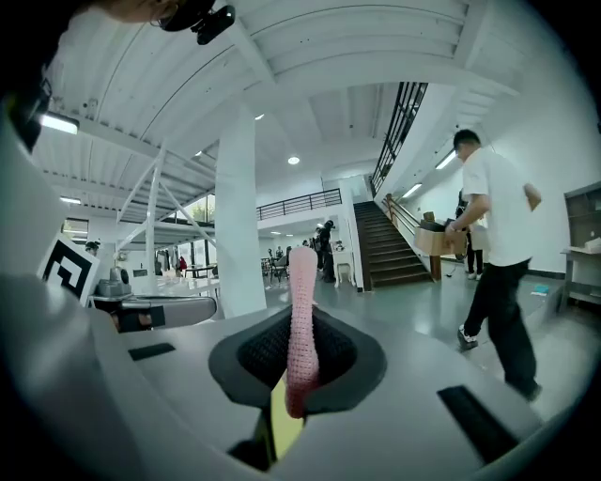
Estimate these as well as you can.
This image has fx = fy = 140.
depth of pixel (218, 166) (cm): 100
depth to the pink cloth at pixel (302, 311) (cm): 9
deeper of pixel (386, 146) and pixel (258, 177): pixel (258, 177)
